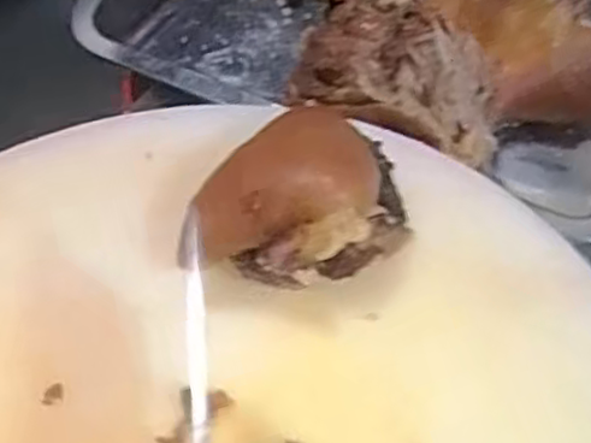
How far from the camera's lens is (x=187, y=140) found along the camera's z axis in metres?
0.394

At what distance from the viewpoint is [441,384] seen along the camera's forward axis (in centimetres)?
31.3

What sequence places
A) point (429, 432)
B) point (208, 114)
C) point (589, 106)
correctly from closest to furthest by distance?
point (429, 432)
point (208, 114)
point (589, 106)

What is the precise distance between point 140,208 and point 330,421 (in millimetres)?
133

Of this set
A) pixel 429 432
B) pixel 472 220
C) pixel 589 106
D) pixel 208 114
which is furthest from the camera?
pixel 589 106

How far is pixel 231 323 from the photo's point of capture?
1.111 feet

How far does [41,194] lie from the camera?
1.282 ft

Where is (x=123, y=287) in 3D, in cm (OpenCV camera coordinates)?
(-7.2, 2.8, 35.4)

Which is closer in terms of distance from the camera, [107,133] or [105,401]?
[105,401]

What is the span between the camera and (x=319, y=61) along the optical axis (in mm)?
446

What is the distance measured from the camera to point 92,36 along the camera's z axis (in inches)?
19.65

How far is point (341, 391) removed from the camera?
0.317 metres

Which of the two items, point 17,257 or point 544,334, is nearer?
point 544,334

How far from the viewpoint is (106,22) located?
0.506 meters

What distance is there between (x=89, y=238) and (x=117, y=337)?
5.4 cm

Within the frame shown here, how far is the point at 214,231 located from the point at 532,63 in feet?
0.760

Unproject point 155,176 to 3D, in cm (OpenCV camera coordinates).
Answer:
(-6.4, -2.1, 38.4)

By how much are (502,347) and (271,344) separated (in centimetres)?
9.2

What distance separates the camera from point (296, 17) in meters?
0.553

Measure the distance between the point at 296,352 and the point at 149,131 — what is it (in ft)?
0.461

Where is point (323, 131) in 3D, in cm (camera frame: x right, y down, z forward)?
(1.1, -3.6, 32.9)

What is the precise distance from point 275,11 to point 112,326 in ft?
0.964

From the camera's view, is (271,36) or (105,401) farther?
(271,36)
